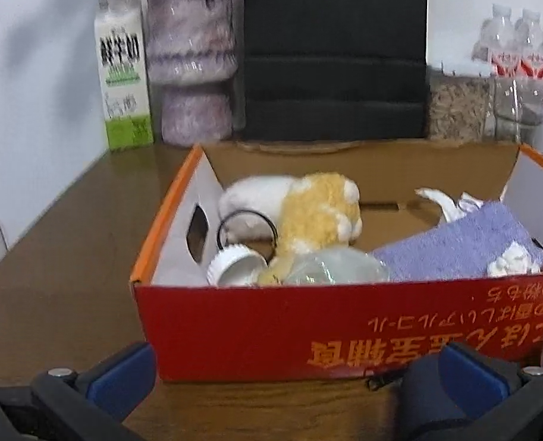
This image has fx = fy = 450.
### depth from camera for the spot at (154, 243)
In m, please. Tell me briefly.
From the viewpoint of this photo, the spot at (154, 243) is 0.248 m away.

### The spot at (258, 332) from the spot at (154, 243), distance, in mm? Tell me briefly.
Measured in 3D, the distance from the spot at (258, 332) to the spot at (154, 243) is 79 mm.

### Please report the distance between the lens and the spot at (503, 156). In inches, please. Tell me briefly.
From where the picture was taken, the spot at (503, 156) is about 16.2 in away.

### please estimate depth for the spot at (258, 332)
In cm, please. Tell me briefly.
The estimated depth of the spot at (258, 332) from the camera is 22.0 cm.

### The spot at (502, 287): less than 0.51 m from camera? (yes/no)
Yes

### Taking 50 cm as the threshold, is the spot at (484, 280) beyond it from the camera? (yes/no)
No

